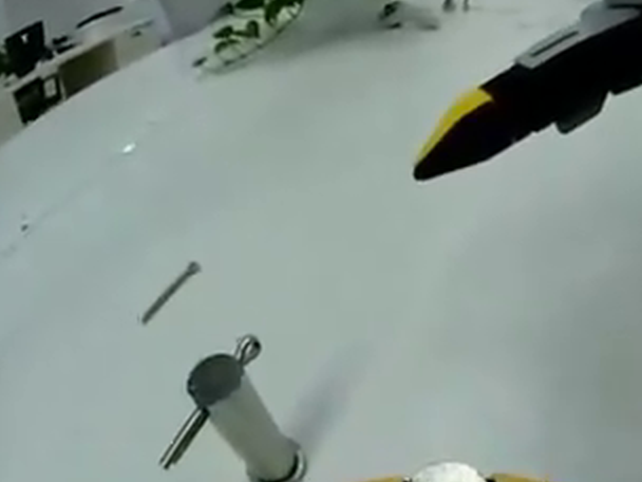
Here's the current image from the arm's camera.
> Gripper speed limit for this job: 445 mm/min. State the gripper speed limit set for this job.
The gripper speed limit is 445 mm/min.
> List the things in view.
A metal cylinder with a split pin through it, another slim metal pin, a black and yellow pointed tip, a leafy plant and a desk in the background are in view.
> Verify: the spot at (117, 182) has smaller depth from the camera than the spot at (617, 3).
no
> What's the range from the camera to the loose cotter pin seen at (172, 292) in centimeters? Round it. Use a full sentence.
The distance from the camera to the loose cotter pin seen at (172, 292) is 27 cm.
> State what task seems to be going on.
Handling cotter pins, perhaps fitting or removing one.
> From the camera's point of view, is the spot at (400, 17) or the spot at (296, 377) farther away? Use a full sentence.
Of the spot at (296, 377) and the spot at (400, 17), the more distant from the viewpoint is the spot at (400, 17).
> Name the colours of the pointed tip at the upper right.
Black and yellow.
